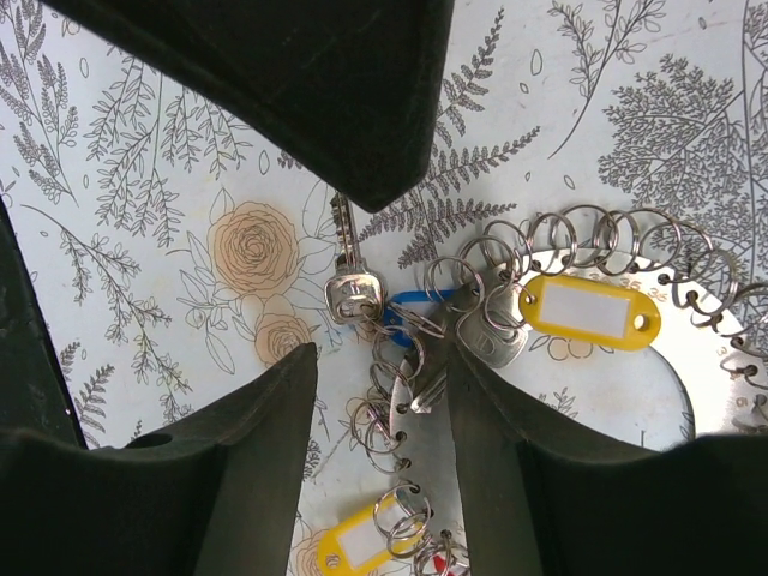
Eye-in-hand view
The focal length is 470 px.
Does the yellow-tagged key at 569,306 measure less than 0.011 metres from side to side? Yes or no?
no
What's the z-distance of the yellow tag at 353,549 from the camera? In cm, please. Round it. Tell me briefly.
The estimated depth of the yellow tag at 353,549 from the camera is 19 centimetres.
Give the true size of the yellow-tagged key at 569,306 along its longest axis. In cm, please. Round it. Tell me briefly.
The object referred to as the yellow-tagged key at 569,306 is roughly 5 centimetres long.
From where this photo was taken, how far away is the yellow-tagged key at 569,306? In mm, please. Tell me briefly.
The yellow-tagged key at 569,306 appears at a camera distance of 169 millimetres.
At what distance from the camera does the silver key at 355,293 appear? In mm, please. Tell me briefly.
In camera coordinates, the silver key at 355,293 has a depth of 190 millimetres.
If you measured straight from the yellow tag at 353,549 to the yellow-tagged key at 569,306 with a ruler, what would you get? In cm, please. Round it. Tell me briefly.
Going straight from the yellow tag at 353,549 to the yellow-tagged key at 569,306 covers 13 centimetres.
